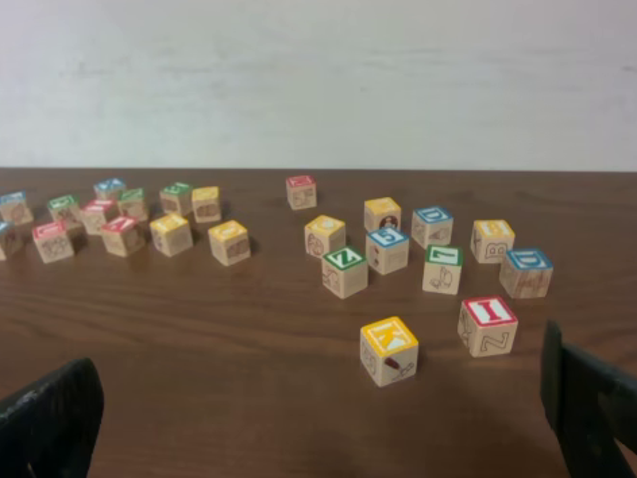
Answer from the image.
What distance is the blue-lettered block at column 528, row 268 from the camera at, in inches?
About 14.1 in
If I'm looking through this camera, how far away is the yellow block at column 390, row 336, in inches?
About 11.8 in
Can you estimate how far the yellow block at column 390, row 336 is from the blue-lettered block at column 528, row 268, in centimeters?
About 14.3 cm
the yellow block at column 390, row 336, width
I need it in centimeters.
About 2.9 cm
